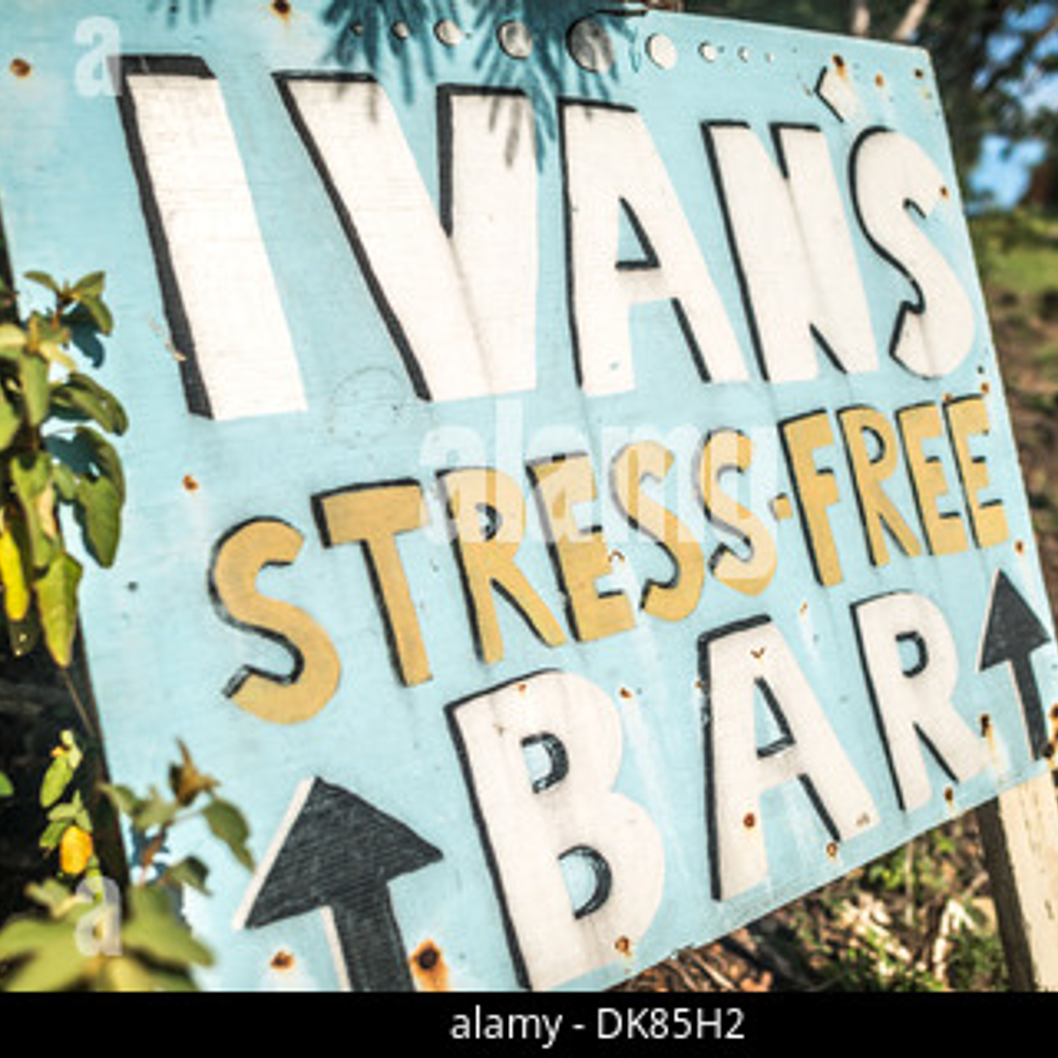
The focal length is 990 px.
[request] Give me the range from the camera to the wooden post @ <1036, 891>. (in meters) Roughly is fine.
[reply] 1.20 m, roughly.
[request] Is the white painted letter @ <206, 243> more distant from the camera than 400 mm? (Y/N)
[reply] Y
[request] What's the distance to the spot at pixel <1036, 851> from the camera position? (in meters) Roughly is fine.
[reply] 1.20 m, roughly.
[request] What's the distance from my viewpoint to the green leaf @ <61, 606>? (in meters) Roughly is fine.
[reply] The green leaf @ <61, 606> sits about 0.73 m away.
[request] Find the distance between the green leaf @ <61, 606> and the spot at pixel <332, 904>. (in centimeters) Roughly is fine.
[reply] My estimate is 31 cm.
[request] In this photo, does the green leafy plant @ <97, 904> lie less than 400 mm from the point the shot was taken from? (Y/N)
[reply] N
